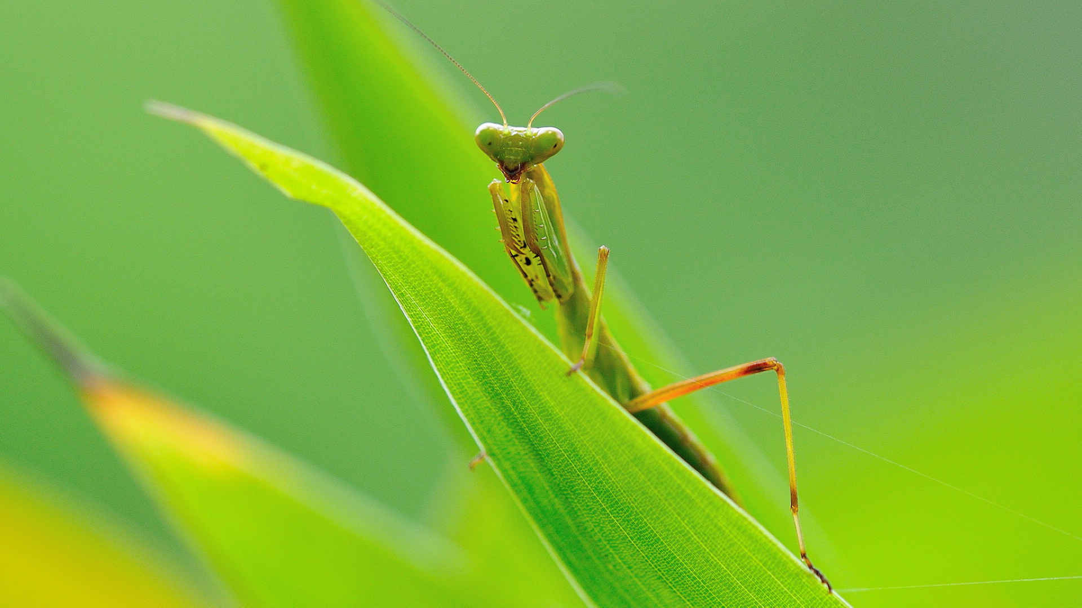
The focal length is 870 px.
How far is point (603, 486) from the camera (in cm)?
5.3
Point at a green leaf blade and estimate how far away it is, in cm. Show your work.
Position in the image: (554, 424)
Opposite edges: (170, 110), (841, 603)
Span in pixels = sqrt((841 - 170)**2 + (603 - 110)**2) = 833 px
Physical span ~ 5.0 cm
Distance from the camera = focal length * physical span / span in pixels = 870 * 5.0 / 833 = 5.2 cm
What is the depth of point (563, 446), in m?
0.053
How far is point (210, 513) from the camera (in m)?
0.060
